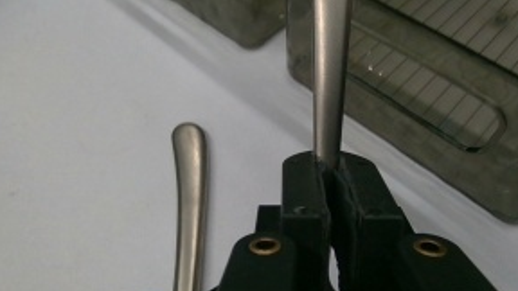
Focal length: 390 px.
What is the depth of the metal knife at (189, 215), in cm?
18.8
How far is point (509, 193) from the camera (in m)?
0.166
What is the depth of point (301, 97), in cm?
22.6
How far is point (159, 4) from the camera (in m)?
0.276
